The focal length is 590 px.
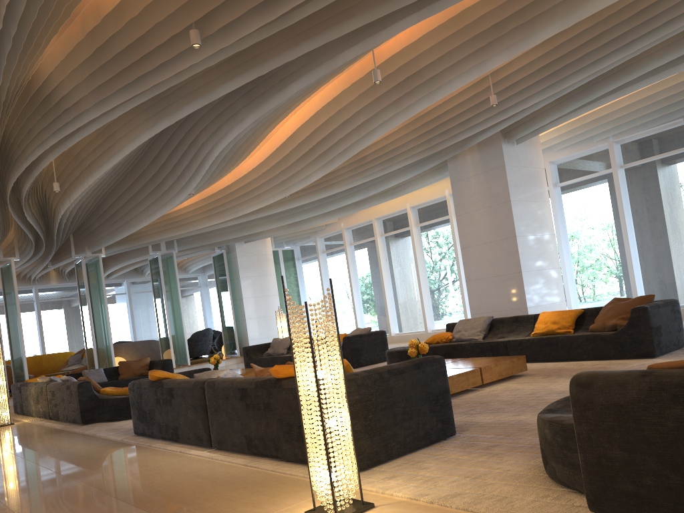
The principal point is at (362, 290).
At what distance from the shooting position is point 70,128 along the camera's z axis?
683 centimetres

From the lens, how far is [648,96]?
10.0 m

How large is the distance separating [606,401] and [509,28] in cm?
512

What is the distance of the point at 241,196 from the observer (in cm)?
1265

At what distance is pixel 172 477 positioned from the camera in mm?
4185

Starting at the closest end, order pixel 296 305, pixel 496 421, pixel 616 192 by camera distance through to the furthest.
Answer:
pixel 296 305, pixel 496 421, pixel 616 192

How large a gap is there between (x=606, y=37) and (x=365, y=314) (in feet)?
37.8

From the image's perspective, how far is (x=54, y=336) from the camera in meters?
21.1

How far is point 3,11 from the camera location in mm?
4355

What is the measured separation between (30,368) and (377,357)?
12423 mm

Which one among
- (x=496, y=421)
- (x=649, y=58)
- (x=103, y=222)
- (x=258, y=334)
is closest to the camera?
(x=496, y=421)

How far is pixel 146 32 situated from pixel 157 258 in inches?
457

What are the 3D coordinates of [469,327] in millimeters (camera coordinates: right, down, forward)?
(1575, 542, 8686)

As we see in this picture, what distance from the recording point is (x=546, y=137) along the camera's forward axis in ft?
38.8

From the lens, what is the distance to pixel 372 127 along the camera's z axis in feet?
28.4

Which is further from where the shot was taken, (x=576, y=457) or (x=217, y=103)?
(x=217, y=103)

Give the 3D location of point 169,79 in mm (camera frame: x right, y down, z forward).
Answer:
(-1950, -2136, 5999)

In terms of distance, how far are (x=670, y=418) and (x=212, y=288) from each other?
23.7 metres

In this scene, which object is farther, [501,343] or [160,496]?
[501,343]

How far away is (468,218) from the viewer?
1097 centimetres

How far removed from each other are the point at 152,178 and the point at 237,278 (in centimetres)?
700

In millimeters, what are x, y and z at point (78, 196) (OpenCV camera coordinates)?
(-4902, -1622, 10223)
